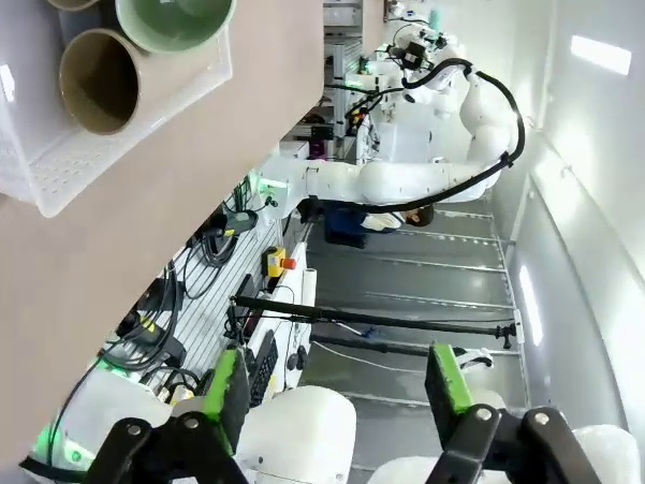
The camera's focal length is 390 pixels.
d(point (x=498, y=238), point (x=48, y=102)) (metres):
4.7
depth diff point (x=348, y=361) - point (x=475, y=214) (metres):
-1.3
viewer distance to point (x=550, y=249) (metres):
3.0
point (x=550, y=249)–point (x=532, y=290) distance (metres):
0.5
